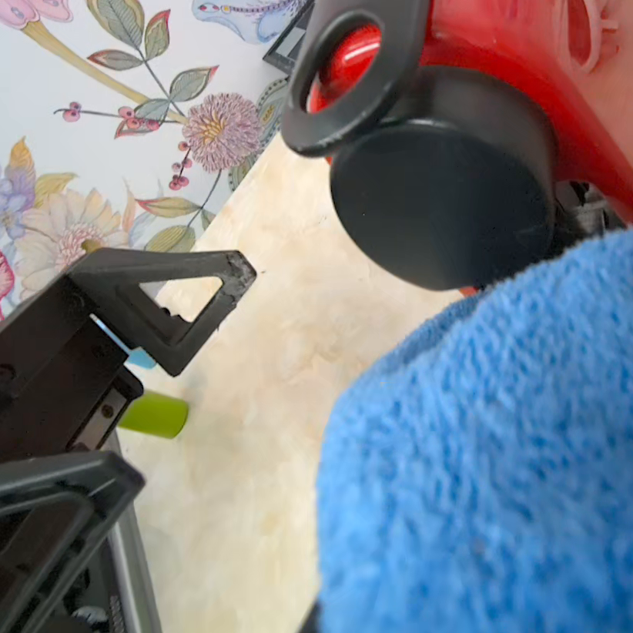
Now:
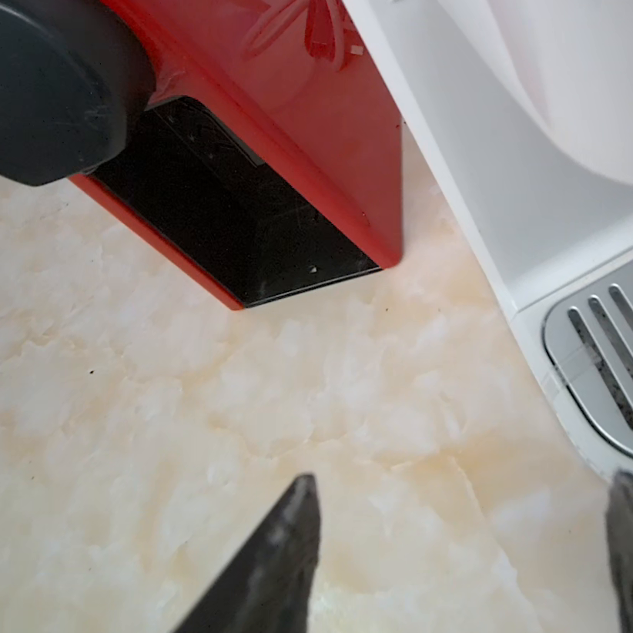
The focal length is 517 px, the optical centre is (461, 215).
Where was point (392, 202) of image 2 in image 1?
out of view
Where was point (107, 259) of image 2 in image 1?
[375, 278]
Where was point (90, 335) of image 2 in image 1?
[375, 358]
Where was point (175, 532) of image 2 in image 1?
hidden
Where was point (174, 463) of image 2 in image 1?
hidden
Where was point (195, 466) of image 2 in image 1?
hidden
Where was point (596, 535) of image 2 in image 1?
out of view
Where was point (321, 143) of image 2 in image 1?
out of view
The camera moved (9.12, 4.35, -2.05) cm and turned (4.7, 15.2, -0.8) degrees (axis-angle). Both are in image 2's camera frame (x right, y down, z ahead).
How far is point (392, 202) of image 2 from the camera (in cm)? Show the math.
In image 1: out of view, so can't triangulate
Depth ~ 28.9 cm
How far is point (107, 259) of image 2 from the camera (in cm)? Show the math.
In image 1: (375, 278)
Lens distortion: small
Without the rotation = (375, 278) rotated by (-4.7, -15.2, 0.8) degrees = (220, 327)
Shift in x = 220 - 107 = 113 px
Pixels from centre = 220 - 461 = -241 px
Depth = (focal length * move right - pixels from centre * move ahead) / shift = (517 * 9.12 - (-241) * (-2.05)) / 113 = (4715.04 - 494.05) / 113 = 4220.99 / 113 = 37.4 cm
